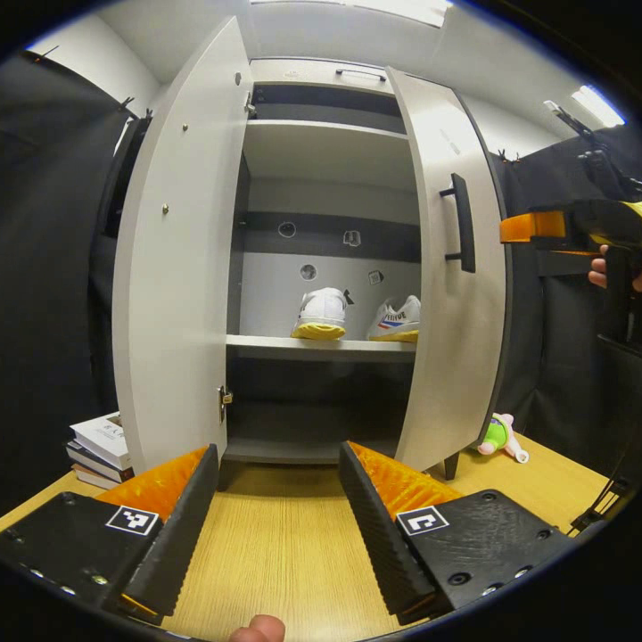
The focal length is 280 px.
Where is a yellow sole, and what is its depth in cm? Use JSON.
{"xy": [311, 331], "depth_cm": 37.7}
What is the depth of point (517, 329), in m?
0.79
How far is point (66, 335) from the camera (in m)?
0.68
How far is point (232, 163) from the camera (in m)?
0.35
